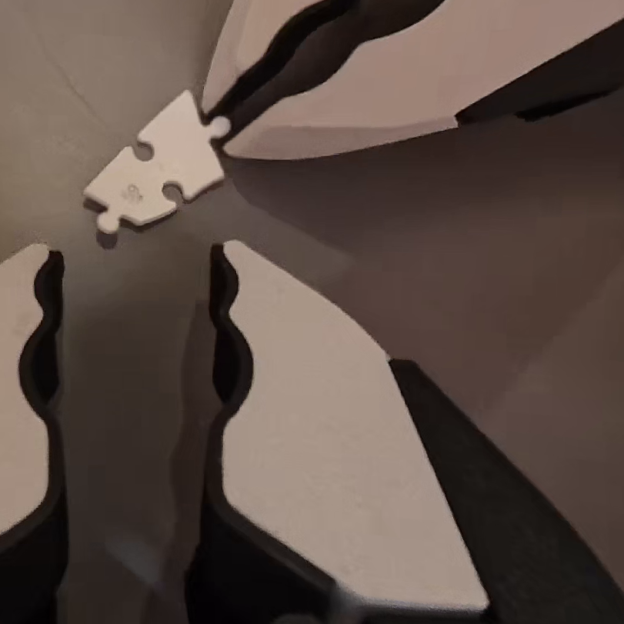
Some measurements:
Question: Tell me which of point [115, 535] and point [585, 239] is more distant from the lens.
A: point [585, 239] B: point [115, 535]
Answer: A: point [585, 239]

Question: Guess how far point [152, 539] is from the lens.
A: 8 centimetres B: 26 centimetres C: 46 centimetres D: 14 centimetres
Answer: D: 14 centimetres

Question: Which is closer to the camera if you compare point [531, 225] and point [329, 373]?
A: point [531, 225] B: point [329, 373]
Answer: B: point [329, 373]

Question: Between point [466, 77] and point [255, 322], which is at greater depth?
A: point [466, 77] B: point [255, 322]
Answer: A: point [466, 77]

